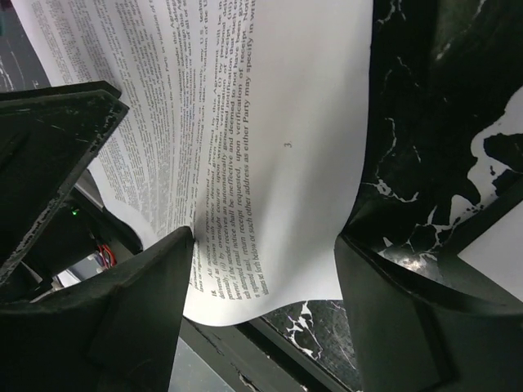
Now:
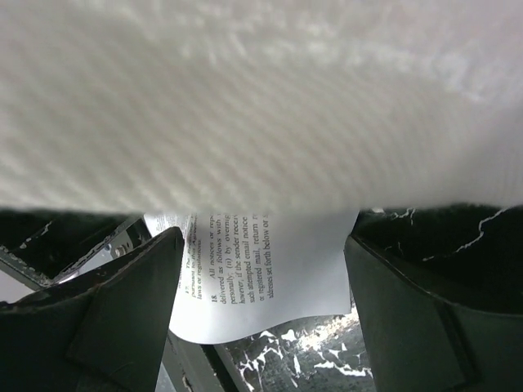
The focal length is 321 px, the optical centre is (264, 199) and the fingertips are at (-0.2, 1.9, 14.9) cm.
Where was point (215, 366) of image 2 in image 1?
[264, 348]
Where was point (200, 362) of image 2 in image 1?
[247, 349]
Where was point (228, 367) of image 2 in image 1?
[277, 341]
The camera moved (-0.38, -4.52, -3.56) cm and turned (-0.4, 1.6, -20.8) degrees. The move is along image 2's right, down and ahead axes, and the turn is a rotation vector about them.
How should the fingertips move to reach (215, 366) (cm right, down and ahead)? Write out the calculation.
Match in image 1: (264, 348)
Lens distortion: small
With the camera's turn undone = (264, 348) rotated by (0.4, -1.6, 20.8) degrees = (203, 334)
Disparity in y = 334 - 366 = -32 px
Pixels from centre = 334 - 199 = 135 px
Depth = (focal length * move down - pixels from centre * move ahead) / disparity = (321 * (-4.52) - 135 * (-3.56)) / (-32) = (-1450.92 - (-480.6)) / (-32) = -970.32 / (-32) = 30.3 cm
Right of the camera ≈ -4.7 cm
Down from the camera ≈ 15.9 cm
Offset = (right, down, depth) - fingertips = (-4.7, 15.9, 30.3) - (-0.2, 1.9, 14.9) = (-4.5, 14.0, 15.4) cm
Between the fingers? no
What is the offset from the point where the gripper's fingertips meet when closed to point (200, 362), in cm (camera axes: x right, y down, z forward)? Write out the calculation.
Match in image 1: (247, 349)
Lens distortion: small
With the camera's turn undone = (247, 349) rotated by (0.4, -1.6, 20.8) degrees = (186, 330)
Disparity in y = 330 - 362 = -32 px
Pixels from centre = 330 - 199 = 131 px
Depth = (focal length * move down - pixels from centre * move ahead) / disparity = (321 * (-4.52) - 131 * (-3.56)) / (-32) = (-1450.92 - (-466.36)) / (-32) = -984.56 / (-32) = 30.8 cm
Right of the camera ≈ -6.2 cm
Down from the camera ≈ 15.8 cm
Offset = (right, down, depth) - fingertips = (-6.2, 15.8, 30.8) - (-0.2, 1.9, 14.9) = (-6.0, 13.9, 15.9) cm
Between the fingers? no
